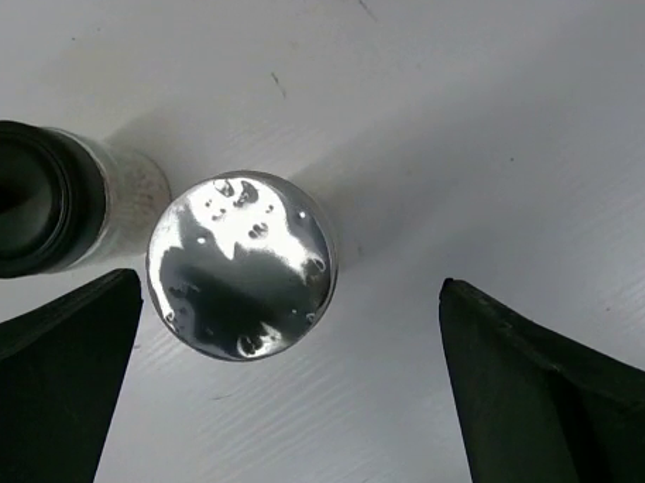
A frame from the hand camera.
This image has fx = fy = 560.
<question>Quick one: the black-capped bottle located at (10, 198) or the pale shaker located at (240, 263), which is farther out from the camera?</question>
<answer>The black-capped bottle is the more distant one.</answer>
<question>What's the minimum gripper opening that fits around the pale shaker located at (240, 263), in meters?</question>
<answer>About 0.057 meters across.</answer>
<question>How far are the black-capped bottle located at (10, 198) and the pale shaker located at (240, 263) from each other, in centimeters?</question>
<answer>Estimated: 10.3 centimeters.</answer>
